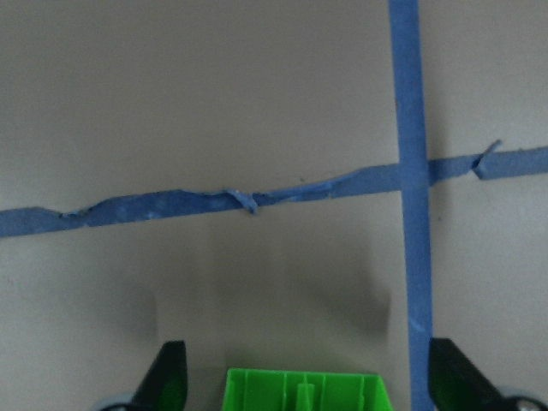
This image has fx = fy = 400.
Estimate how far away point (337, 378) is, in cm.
16.0
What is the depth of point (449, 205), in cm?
14.8
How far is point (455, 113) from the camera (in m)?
0.14
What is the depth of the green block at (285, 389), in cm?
15.6
